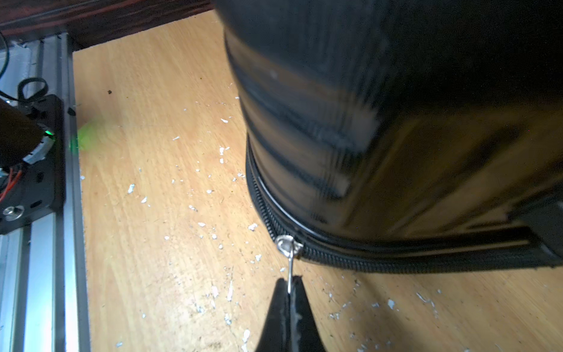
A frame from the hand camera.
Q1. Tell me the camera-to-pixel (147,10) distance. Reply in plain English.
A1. The depth is 432 millimeters.

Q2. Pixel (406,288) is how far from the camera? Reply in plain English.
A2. About 175 millimeters from the camera.

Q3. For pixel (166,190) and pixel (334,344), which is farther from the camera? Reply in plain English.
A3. My answer is pixel (166,190).

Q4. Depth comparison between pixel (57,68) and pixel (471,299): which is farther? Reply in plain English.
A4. It would be pixel (57,68).

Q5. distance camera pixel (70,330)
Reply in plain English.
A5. Close to 169 millimeters.

